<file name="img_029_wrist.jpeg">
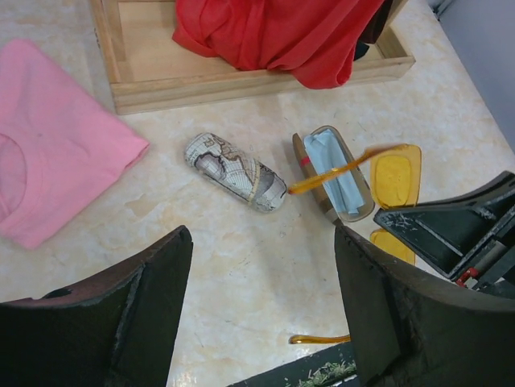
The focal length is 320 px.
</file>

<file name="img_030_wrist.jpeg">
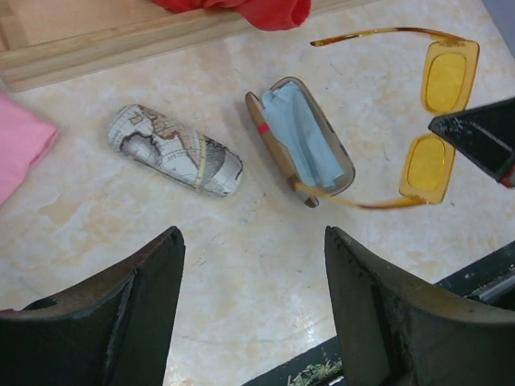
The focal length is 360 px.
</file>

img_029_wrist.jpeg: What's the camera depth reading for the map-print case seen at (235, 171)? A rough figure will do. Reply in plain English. Roughly 436mm.
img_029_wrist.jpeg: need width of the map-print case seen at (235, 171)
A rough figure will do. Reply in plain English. Roughly 60mm.
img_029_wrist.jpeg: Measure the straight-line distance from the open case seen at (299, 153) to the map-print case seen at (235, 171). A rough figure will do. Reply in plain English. Just about 101mm.
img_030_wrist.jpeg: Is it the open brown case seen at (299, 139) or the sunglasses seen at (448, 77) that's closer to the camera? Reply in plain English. The closer one is the sunglasses.
